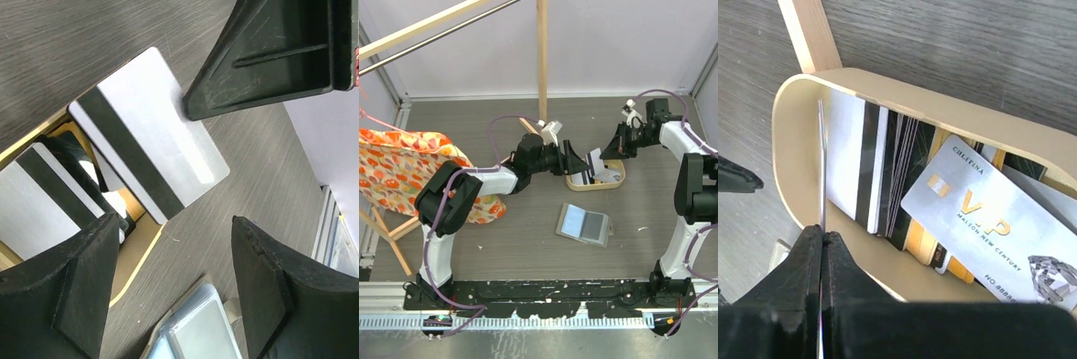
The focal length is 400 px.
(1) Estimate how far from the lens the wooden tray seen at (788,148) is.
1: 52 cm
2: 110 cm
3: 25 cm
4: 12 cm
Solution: 3
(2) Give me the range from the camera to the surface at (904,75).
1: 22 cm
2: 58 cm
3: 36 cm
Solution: 1
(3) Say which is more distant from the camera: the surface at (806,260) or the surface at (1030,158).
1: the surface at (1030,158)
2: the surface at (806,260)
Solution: 1
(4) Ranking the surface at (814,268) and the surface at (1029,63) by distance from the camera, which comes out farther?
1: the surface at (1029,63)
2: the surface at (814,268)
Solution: 1
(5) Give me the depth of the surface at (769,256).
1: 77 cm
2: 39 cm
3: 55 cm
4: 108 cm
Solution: 2
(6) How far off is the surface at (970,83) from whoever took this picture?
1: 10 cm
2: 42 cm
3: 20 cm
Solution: 3
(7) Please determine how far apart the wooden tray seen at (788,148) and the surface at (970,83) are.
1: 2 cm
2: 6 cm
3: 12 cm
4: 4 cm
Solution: 3
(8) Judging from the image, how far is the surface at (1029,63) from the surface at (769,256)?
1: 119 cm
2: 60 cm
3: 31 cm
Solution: 3
